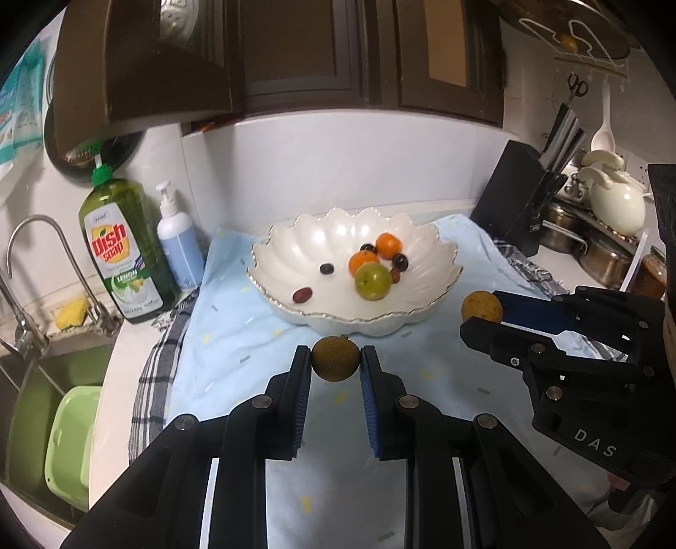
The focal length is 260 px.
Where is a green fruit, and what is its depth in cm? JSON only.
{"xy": [372, 281], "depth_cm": 32.6}
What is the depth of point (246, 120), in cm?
33.6
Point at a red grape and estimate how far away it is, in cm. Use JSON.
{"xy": [303, 294], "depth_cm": 34.5}
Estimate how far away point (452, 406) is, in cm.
22.1
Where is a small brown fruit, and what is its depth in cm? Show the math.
Location: (336, 363)
Opposite edges: (333, 336), (337, 381)
Span in pixels = √((337 - 333)² + (381 - 336)²) = 45 px
Actual span ≈ 2.1 cm
Distance = focal length · actual span / span in pixels = 260 · 2.1 / 45 = 12.1 cm
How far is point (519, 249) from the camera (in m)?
0.434
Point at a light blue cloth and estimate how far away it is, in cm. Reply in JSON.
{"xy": [237, 338], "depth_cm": 30.6}
